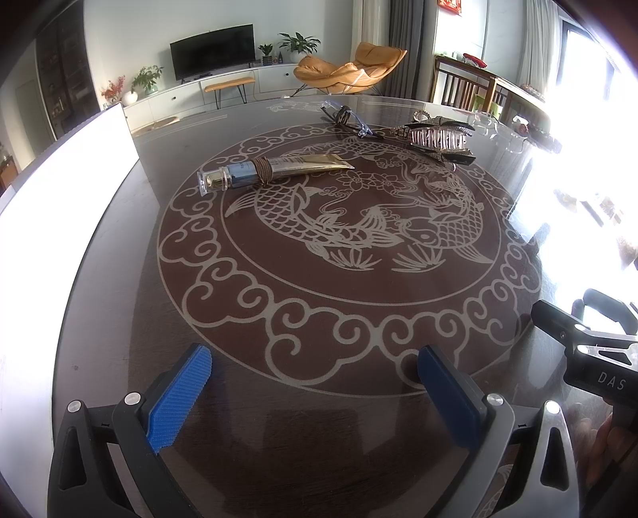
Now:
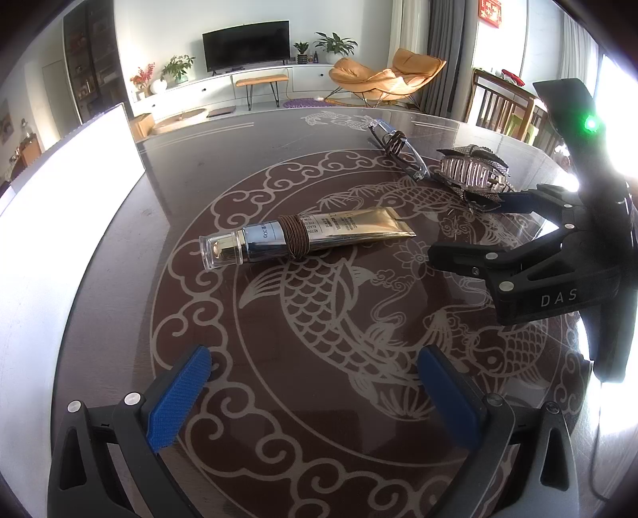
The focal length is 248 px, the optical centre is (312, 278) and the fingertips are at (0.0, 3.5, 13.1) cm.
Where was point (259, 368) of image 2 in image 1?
[240, 246]
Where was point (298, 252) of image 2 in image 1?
[265, 178]
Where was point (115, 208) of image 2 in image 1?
[117, 185]
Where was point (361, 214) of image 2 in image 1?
[310, 156]
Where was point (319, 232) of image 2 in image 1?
[279, 166]
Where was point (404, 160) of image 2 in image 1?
[349, 127]
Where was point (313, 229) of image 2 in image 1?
[275, 164]
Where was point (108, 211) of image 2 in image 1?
[110, 189]
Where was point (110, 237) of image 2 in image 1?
[116, 202]
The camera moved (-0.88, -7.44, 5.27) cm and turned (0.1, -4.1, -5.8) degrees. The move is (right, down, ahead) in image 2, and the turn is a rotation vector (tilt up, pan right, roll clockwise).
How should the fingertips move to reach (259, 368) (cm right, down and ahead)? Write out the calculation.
Match in image 1: (240, 246)
Lens distortion: small
With the camera's turn undone = (240, 246) rotated by (-0.1, 4.1, 5.8) degrees = (262, 241)
Parallax in y = 241 - 368 = -127 px
Pixels from centre = 241 - 278 = -37 px
Depth = (focal length · move down - pixels from centre · move ahead) / parallax = (248 · (-7.44) - (-37) · 5.27) / (-127) = (-1845.12 - (-194.99)) / (-127) = -1650.13 / (-127) = 13.0 cm
Right of the camera ≈ -3.0 cm
Down from the camera ≈ 5.1 cm
From the fingertips = (right, down, depth) - fingertips = (-3.0, 5.1, 13.0) - (0.0, 3.5, 13.1) = (-3.0, 1.6, -0.1) cm
Between the fingers? maybe
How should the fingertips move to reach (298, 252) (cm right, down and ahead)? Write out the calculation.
Match in image 1: (265, 178)
Lens distortion: too large to triangulate
Depth ≈ 15.0 cm
Right of the camera = (x - centre x) · depth / focal length = (298 - 312) · 15.0 / 248 = -0.8 cm
Down from the camera = (y - centre y) · depth / focal length = (252 - 278) · 15.0 / 248 = -1.6 cm
From the fingertips = (right, down, depth) - fingertips = (-0.8, -1.6, 15.0) - (0.0, 3.5, 13.1) = (-0.8, -5.1, 1.9) cm
Between the fingers? no
